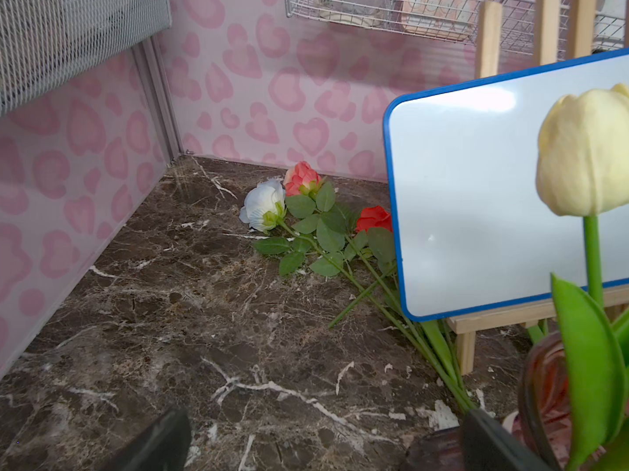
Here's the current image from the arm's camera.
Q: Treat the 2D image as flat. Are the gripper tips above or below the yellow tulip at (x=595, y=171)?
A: below
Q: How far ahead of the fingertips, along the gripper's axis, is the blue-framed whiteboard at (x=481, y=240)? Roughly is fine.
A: 19 centimetres
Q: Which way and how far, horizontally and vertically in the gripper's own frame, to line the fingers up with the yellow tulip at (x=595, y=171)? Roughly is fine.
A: right by 10 centimetres; up by 7 centimetres
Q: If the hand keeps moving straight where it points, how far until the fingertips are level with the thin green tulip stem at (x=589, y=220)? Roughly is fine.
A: 5 centimetres
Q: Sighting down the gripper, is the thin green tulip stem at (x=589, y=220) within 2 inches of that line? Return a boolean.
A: false
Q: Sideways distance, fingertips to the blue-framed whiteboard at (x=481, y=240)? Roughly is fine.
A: right by 15 centimetres
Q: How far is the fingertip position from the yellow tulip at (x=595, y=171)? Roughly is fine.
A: 13 centimetres
